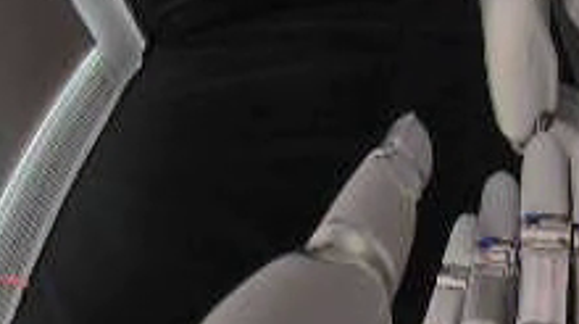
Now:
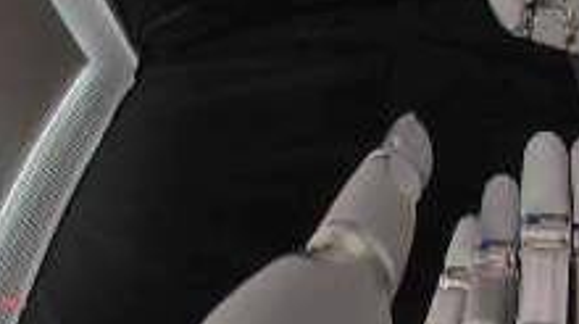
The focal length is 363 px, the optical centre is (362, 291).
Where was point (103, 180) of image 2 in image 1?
[108, 162]
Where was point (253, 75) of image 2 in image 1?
[260, 64]
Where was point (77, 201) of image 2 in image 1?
[81, 182]
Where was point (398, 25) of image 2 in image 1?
[405, 21]
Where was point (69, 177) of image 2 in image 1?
[74, 158]
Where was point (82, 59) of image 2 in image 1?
[90, 40]
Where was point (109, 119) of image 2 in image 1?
[114, 102]
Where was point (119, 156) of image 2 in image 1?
[124, 139]
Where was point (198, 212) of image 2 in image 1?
[202, 197]
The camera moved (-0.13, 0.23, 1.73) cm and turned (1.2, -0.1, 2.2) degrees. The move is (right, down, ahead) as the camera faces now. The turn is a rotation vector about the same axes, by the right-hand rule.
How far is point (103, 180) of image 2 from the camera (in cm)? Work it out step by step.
In image 1: (108, 162)
Lens distortion: too large to triangulate
Depth: about 120.6 cm
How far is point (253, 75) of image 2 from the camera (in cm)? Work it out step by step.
In image 1: (260, 64)
Lens distortion: too large to triangulate
Depth: about 120.7 cm
